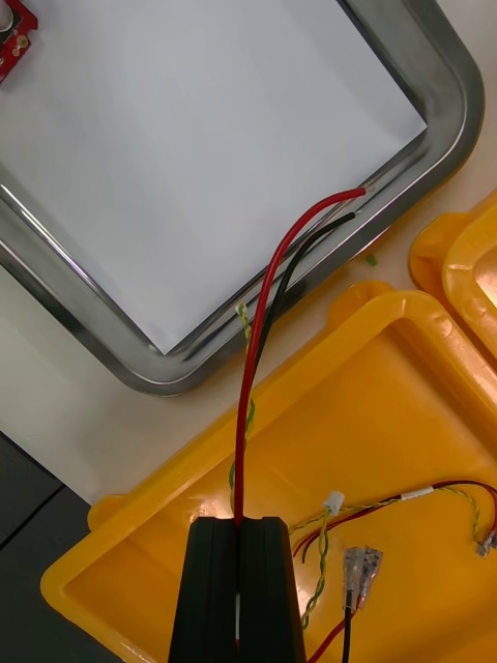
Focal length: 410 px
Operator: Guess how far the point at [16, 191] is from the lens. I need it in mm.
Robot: 251
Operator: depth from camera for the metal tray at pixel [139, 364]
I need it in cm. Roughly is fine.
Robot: 26
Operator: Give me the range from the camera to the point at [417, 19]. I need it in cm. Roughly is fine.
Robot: 19
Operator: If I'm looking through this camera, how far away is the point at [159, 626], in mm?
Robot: 297
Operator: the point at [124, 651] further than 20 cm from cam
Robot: Yes
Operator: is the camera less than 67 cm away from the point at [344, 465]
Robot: Yes
